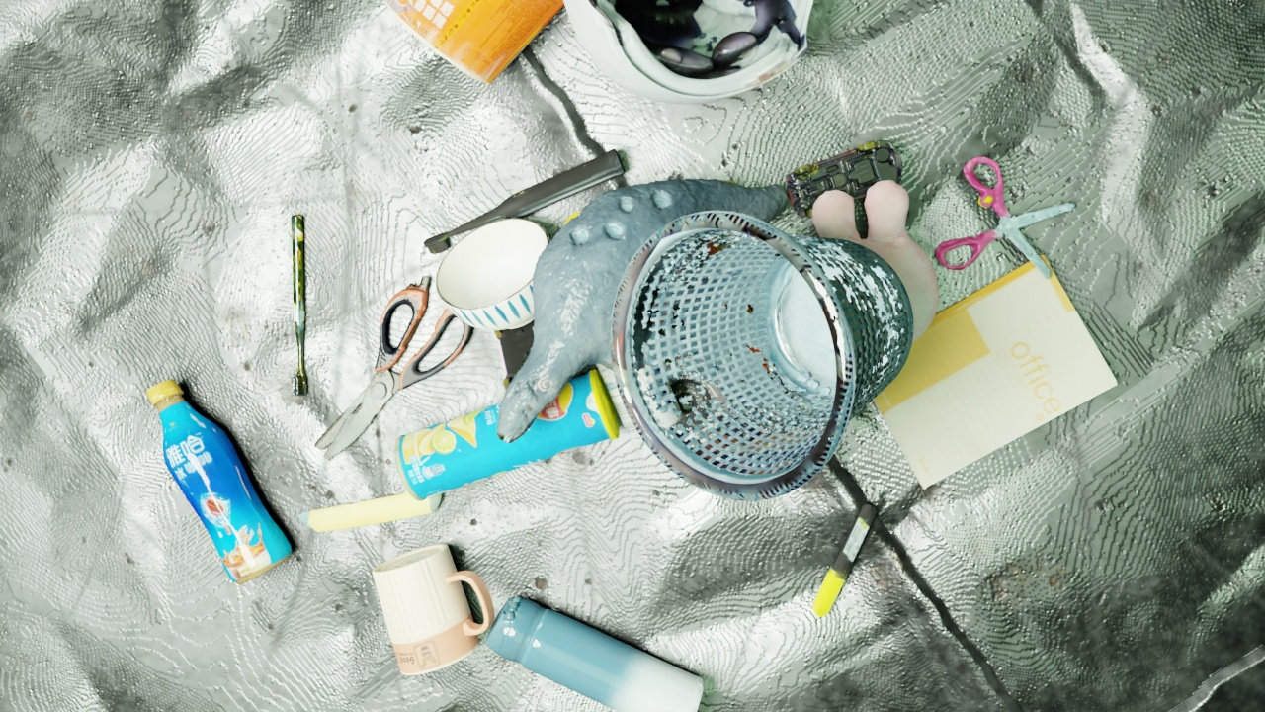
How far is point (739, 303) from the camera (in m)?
0.872
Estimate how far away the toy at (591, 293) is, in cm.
81.3
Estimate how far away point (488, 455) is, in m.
0.855
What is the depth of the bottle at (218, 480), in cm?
92.8
